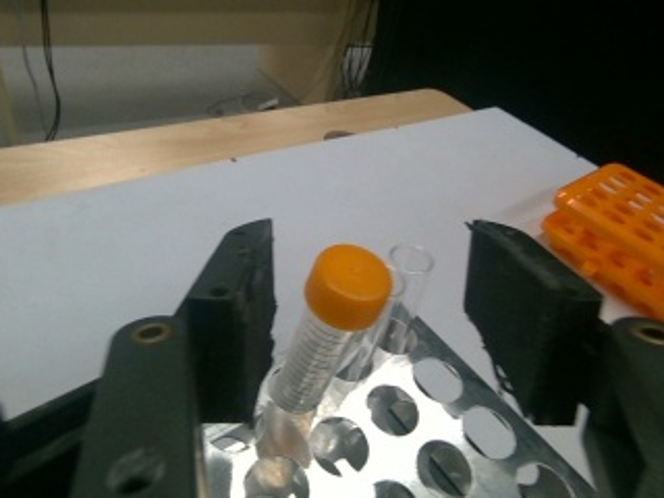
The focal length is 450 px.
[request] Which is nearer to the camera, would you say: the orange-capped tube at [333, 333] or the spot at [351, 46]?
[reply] the orange-capped tube at [333, 333]
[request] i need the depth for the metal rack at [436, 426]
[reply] 5.9 inches
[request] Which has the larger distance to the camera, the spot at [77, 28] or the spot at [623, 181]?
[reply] the spot at [77, 28]
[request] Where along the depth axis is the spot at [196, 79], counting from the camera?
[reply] 77.1 inches
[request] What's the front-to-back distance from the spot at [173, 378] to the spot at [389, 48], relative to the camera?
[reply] 51.2 inches
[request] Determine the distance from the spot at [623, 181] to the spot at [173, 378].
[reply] 17.2 inches
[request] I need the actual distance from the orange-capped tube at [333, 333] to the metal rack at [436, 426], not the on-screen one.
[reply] 2.4 inches
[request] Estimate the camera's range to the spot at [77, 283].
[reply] 9.7 inches
